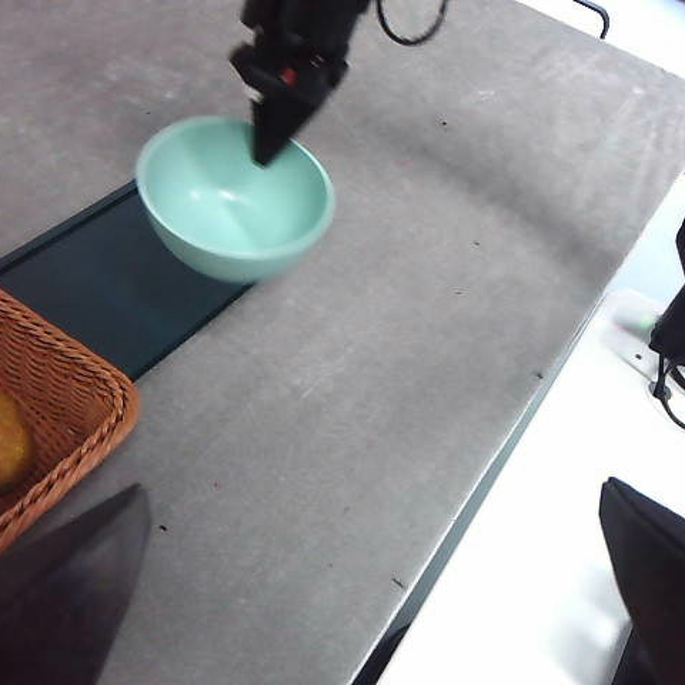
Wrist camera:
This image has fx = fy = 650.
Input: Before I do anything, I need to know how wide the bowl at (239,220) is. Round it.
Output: The bowl at (239,220) has a width of 6 inches.
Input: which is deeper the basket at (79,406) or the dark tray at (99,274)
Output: Of the basket at (79,406) and the dark tray at (99,274), the one sitting further away is the dark tray.
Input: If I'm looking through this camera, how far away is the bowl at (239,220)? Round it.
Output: The photo places the bowl at (239,220) at a depth of 22 inches.
